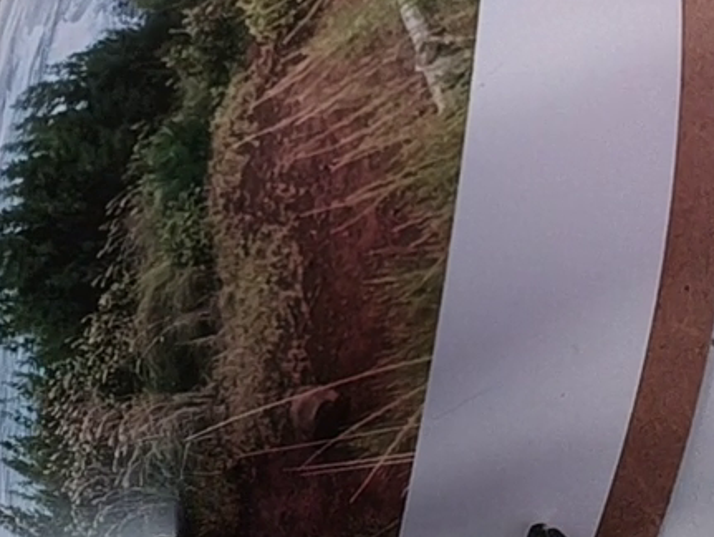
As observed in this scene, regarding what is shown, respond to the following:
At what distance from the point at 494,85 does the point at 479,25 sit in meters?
0.013

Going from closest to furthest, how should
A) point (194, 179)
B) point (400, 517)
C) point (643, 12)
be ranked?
point (643, 12), point (400, 517), point (194, 179)

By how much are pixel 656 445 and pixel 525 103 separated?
0.212 ft

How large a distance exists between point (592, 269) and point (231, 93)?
0.086 m

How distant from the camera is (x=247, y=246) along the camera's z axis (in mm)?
121

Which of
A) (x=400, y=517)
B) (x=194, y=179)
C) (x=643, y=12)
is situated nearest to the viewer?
(x=643, y=12)

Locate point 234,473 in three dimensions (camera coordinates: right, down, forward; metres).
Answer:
(-0.028, 0.047, 0.123)

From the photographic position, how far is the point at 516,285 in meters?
0.098

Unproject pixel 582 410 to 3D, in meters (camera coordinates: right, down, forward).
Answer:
(0.040, 0.025, 0.092)

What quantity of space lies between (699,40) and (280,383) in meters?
0.105

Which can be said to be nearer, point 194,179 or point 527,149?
point 527,149

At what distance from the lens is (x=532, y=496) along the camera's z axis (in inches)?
3.76

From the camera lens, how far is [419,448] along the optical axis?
4.11 inches

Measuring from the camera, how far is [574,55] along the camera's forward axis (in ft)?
0.302

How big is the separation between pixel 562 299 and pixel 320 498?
0.064m

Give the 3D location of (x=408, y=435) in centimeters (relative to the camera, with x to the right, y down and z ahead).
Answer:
(1.0, 3.2, 10.5)

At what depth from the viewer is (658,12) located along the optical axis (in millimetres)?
84

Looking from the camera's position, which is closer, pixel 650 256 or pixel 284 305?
pixel 650 256

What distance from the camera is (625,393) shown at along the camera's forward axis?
0.289 ft

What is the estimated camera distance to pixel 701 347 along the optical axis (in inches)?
3.20

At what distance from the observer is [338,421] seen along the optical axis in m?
0.111

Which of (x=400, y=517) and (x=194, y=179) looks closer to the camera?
(x=400, y=517)

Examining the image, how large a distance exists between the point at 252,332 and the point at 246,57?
0.205 feet
